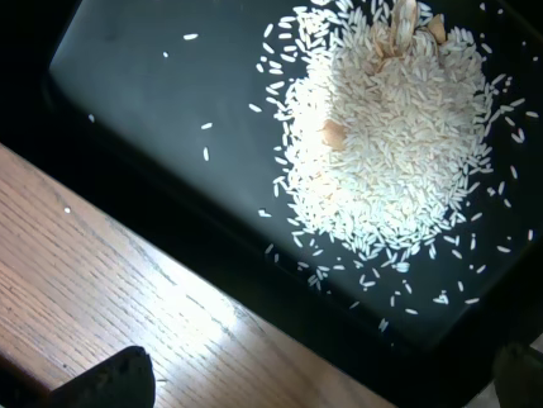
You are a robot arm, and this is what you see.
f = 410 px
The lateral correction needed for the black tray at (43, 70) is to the left.
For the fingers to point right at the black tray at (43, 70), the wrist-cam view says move up.
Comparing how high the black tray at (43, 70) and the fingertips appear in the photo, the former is higher.
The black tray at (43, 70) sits 19.6 cm from the camera.
